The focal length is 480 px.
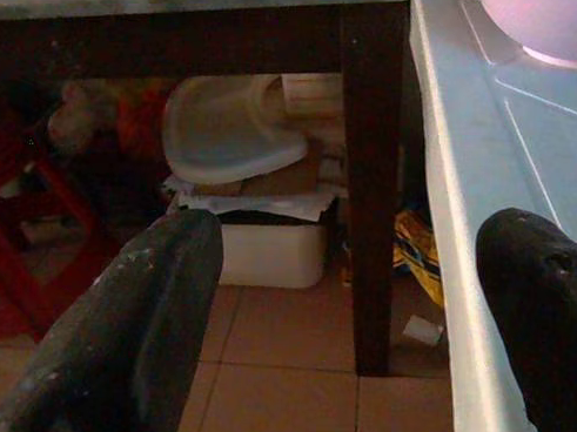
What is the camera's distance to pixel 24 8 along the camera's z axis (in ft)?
1.511

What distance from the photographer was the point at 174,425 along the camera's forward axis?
76mm

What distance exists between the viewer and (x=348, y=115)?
494 mm

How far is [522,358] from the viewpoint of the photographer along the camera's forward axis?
3.18 inches

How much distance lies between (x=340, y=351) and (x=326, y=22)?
62.5 centimetres

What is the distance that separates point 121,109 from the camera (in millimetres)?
1065

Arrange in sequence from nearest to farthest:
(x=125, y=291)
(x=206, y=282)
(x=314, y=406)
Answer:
(x=125, y=291) < (x=206, y=282) < (x=314, y=406)

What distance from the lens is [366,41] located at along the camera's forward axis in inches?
17.26

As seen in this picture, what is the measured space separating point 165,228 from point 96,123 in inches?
44.23

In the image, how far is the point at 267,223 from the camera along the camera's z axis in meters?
0.870

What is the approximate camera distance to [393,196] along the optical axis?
559 mm

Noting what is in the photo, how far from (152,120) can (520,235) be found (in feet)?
3.401

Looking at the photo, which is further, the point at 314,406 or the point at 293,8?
the point at 314,406

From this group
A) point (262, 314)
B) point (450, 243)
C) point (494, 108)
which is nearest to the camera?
point (450, 243)

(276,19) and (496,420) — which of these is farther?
(276,19)

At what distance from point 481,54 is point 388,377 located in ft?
2.272

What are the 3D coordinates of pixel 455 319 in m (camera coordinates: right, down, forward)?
(0.053, 0.033, 0.148)

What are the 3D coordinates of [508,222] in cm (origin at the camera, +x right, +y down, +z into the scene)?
(4.4, 0.1, 9.2)

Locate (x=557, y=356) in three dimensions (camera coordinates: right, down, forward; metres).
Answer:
(0.041, 0.021, 0.070)

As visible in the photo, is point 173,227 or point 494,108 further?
point 494,108

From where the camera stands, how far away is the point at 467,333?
0.133m

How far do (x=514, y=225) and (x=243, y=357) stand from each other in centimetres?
86.0

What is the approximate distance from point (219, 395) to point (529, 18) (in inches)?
31.31
